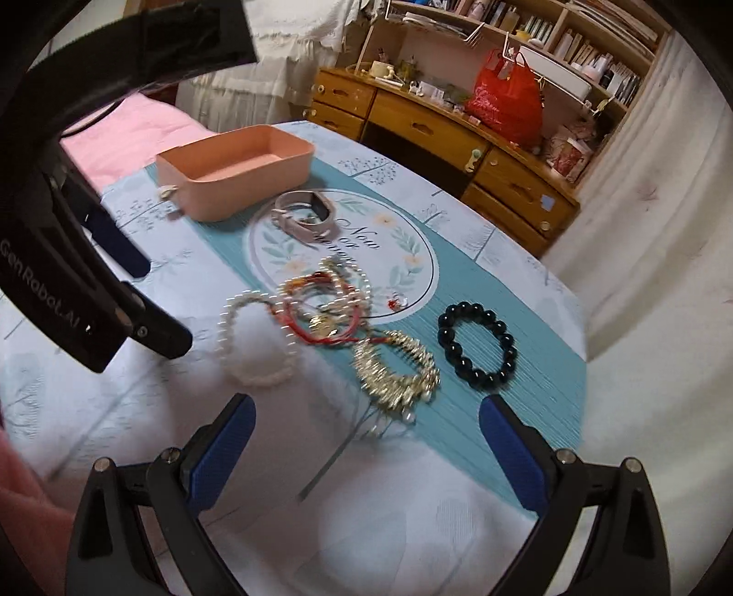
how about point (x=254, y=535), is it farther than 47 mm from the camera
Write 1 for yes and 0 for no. 1
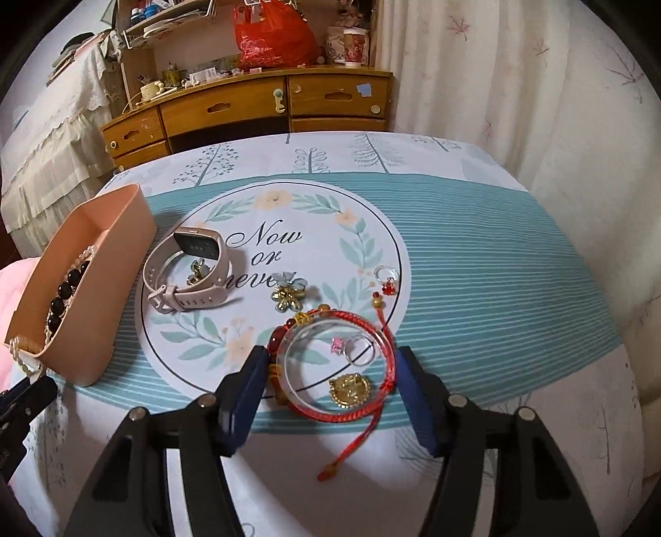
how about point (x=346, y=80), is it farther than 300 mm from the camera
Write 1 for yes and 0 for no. 1
